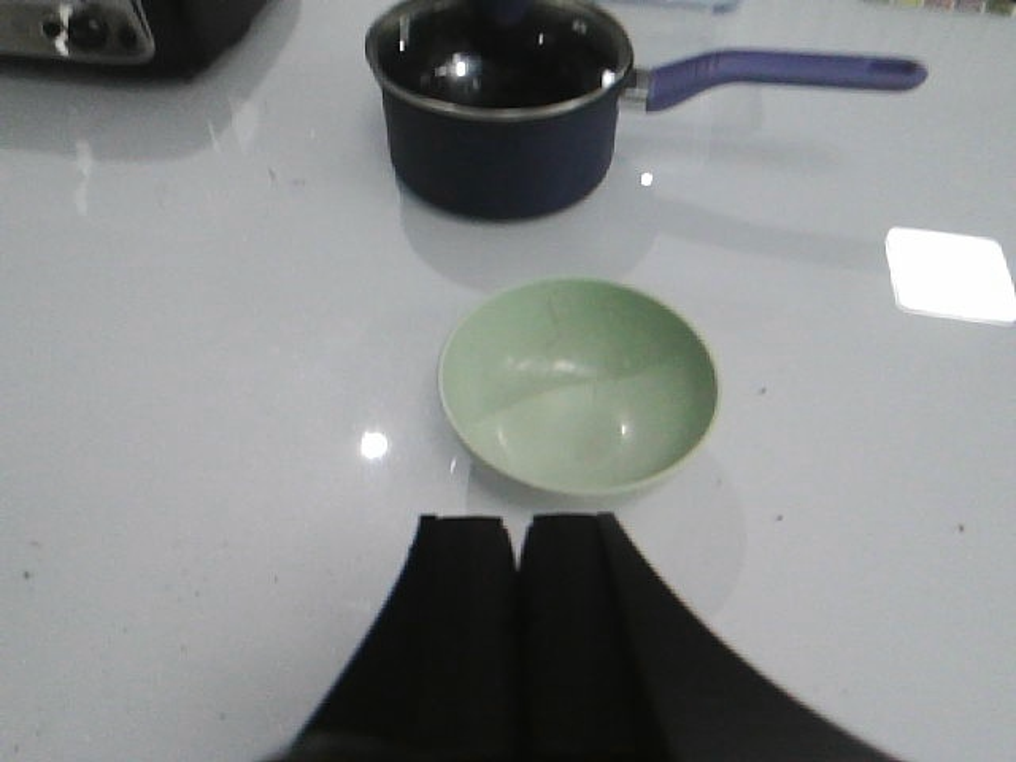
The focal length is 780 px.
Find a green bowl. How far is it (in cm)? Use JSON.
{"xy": [577, 384], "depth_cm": 44.2}
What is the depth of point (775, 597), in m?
0.36
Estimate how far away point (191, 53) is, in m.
0.60
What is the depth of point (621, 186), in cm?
55.4
